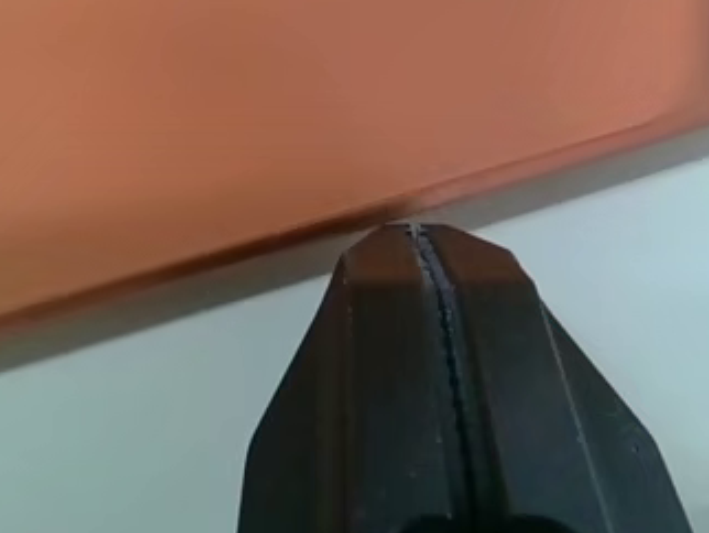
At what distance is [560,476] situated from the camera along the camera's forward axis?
6.2 centimetres

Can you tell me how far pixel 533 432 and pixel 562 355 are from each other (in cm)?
1.1

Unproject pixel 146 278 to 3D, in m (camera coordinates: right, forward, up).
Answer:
(-0.024, 0.100, -0.001)

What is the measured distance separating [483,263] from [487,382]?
1.7 centimetres

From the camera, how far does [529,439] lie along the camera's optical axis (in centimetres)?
6.4

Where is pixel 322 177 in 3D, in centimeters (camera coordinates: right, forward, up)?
(-0.4, 10.1, 1.0)

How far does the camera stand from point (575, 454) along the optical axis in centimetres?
6.4

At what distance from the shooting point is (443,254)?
0.08 metres

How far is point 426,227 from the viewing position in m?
0.09

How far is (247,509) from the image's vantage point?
0.06m

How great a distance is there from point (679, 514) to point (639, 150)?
2.60 inches

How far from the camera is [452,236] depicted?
3.47 inches

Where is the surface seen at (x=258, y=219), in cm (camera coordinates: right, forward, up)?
(-1.1, 10.0, 0.6)

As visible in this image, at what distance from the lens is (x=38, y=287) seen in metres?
0.10

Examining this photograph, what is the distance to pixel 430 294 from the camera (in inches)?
3.03
